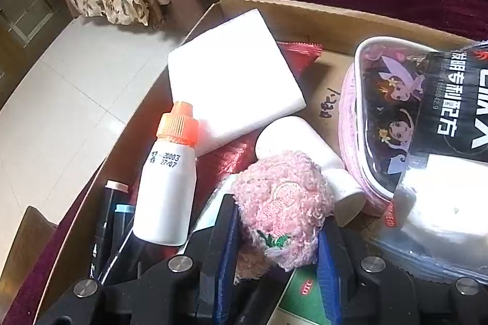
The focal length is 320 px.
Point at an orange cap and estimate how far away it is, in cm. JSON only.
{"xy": [177, 127], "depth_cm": 15.2}
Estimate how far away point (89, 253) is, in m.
0.169
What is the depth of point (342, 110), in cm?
16.2
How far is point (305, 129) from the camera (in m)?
0.152
